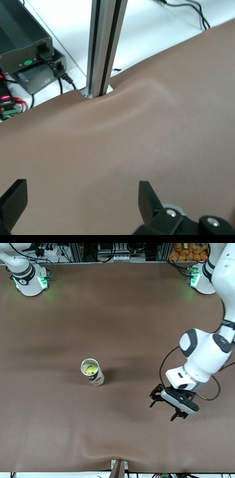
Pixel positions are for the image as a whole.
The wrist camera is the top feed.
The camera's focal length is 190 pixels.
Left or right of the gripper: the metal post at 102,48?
Right for the metal post at 102,48.
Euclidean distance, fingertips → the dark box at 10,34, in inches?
Roughly 14.8 inches.
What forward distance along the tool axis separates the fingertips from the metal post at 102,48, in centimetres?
About 17.5 centimetres.
